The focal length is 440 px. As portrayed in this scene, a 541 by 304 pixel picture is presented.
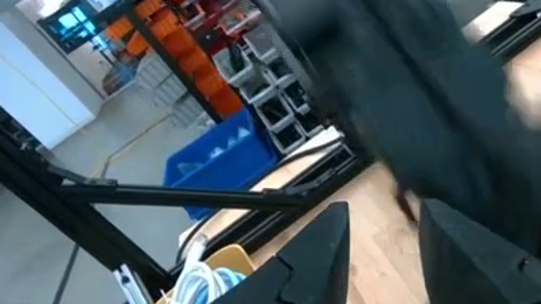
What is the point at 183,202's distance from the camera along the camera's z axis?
608 mm

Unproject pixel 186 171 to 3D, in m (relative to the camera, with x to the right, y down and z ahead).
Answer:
(-0.457, 0.106, 2.584)

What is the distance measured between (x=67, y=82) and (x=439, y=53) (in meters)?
5.69

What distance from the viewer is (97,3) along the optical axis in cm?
252.4

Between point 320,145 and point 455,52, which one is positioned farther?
point 320,145

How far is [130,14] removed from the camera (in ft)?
8.15

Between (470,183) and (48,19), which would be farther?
(48,19)

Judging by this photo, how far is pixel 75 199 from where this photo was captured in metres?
0.58

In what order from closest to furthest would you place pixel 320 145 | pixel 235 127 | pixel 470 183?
pixel 470 183 → pixel 320 145 → pixel 235 127

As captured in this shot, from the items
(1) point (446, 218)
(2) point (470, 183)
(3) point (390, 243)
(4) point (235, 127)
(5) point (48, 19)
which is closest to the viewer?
(1) point (446, 218)

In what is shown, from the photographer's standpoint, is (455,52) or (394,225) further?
(394,225)

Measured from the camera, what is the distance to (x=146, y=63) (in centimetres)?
266.7

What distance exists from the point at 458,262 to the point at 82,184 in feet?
1.85

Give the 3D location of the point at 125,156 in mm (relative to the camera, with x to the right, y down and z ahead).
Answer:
(-1378, 36, 4531)

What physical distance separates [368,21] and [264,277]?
13.6 centimetres

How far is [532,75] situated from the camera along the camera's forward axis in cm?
56.3

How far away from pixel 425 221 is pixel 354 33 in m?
0.10

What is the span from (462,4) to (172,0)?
1.94m

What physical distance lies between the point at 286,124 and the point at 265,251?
1690mm

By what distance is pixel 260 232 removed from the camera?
0.66 m

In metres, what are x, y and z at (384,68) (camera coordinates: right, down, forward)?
(0.046, -0.034, 0.172)

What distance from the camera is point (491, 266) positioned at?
0.213 ft

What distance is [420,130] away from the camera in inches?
6.63
